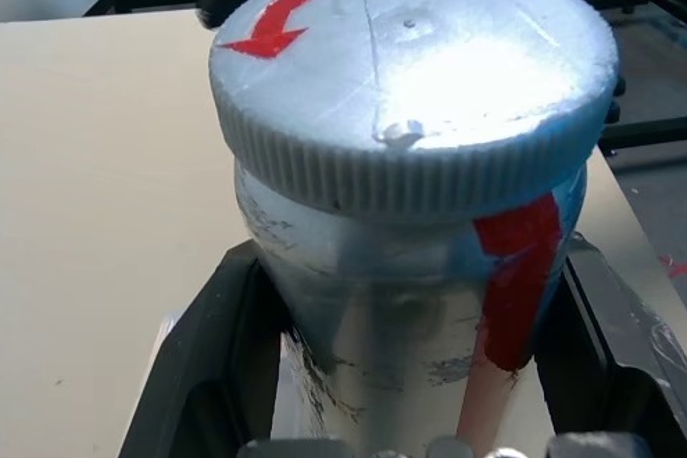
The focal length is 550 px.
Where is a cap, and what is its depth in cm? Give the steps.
Pixel: (422, 89)
Endpoints: (213, 89), (612, 89)
Apparent span = 612 - 213 = 399 px
True span: about 5.5 cm
Distance from the camera = focal length * true span / apparent span = 550 * 5.5 / 399 = 7.6 cm
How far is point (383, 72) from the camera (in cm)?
7.6
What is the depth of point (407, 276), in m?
0.08
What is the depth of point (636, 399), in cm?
8.4
